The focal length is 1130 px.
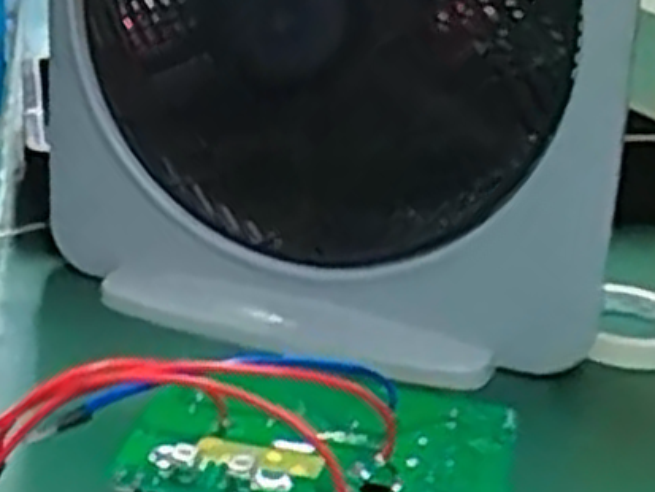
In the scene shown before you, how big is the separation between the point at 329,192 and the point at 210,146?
9.9cm

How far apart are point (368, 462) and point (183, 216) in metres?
0.29

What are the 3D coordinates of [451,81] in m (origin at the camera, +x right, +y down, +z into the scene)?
(0.071, -0.095, 0.651)

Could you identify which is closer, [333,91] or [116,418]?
[116,418]

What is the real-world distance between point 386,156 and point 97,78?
19.2 centimetres

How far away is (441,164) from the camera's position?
0.69m

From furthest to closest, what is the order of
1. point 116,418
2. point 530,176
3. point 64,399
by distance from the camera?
point 530,176 > point 116,418 > point 64,399

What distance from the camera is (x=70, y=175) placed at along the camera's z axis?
0.74 metres

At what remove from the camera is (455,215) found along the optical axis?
0.70 m

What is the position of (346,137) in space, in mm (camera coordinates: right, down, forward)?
(12, -71, 738)

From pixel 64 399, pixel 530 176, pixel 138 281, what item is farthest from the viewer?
pixel 138 281

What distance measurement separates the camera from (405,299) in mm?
690

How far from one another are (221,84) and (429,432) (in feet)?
1.17

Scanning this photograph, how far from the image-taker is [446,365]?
0.68 metres

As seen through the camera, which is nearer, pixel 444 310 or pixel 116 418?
pixel 116 418

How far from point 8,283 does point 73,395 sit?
0.30 m

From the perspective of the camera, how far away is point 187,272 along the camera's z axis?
73.3cm

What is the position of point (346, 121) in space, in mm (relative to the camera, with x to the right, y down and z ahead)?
(12, -81, 734)

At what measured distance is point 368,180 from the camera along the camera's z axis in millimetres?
743

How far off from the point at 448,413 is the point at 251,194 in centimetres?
31.7

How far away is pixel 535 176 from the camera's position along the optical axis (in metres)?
0.67

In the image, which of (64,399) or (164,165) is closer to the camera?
(64,399)

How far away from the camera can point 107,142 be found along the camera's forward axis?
72.3 centimetres
